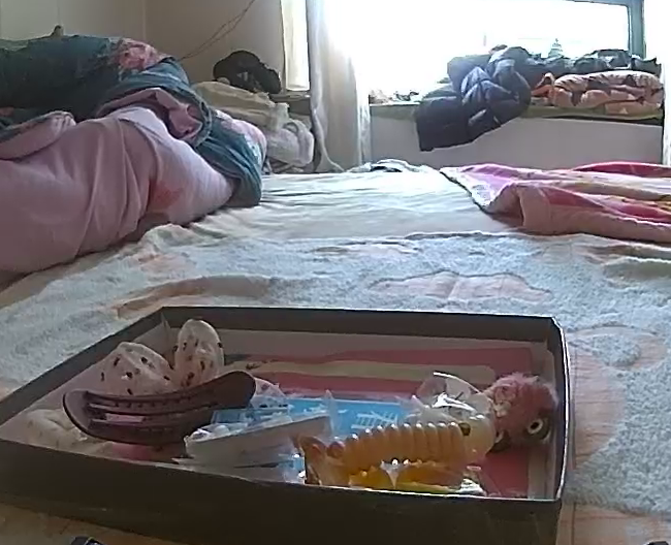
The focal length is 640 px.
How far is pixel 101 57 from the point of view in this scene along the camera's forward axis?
54.80 inches

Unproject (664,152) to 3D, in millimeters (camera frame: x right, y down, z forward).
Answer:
(1504, -608, 2638)

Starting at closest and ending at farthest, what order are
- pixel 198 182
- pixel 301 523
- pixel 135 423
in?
1. pixel 301 523
2. pixel 135 423
3. pixel 198 182

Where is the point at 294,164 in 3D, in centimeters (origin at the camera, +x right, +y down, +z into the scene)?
(-16.1, -42.6, 247.3)

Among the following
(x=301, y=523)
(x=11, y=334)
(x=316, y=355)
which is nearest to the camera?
(x=301, y=523)

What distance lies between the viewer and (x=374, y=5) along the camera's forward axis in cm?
315.5

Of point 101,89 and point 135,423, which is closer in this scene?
point 135,423

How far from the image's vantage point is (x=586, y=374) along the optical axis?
40.3 cm

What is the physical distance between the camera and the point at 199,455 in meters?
0.26

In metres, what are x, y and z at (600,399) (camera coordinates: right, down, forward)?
(0.164, 0.075, 0.362)

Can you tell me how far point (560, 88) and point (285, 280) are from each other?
253.0 centimetres

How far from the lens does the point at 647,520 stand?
0.772 ft

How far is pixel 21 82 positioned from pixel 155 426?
1.22m

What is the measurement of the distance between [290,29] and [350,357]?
8.519 ft

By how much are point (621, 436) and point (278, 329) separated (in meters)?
0.25

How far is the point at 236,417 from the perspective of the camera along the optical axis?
315mm

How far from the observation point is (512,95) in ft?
9.11

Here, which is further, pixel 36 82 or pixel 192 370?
pixel 36 82

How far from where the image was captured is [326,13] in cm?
265.7

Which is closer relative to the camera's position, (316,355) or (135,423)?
(135,423)

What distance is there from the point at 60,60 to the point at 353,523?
4.570 ft

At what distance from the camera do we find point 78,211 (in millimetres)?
897

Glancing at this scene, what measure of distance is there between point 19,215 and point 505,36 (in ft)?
9.88
